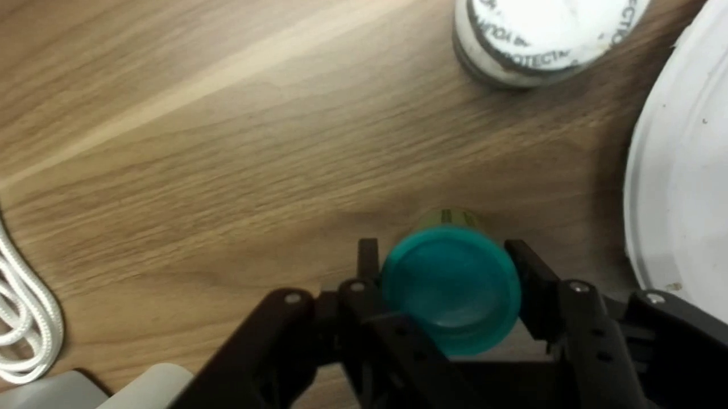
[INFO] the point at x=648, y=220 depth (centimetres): 16.2
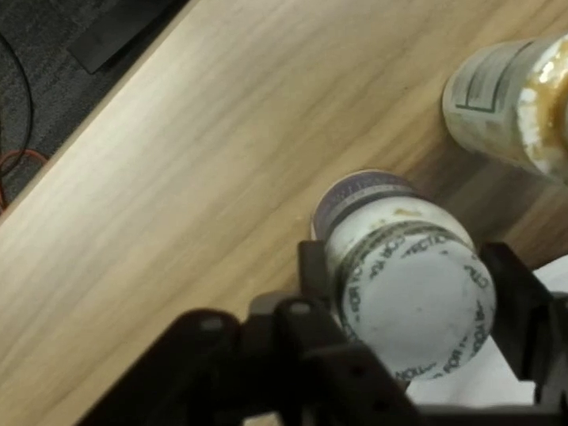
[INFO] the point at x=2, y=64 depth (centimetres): 124.8
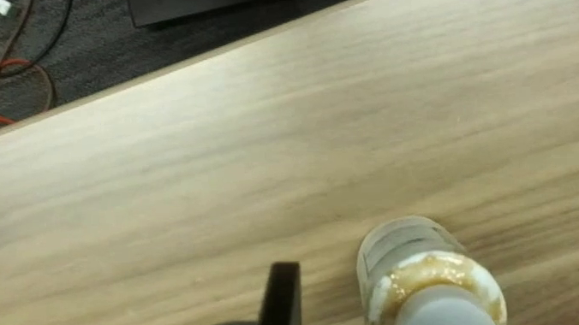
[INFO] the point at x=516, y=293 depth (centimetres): 25.0
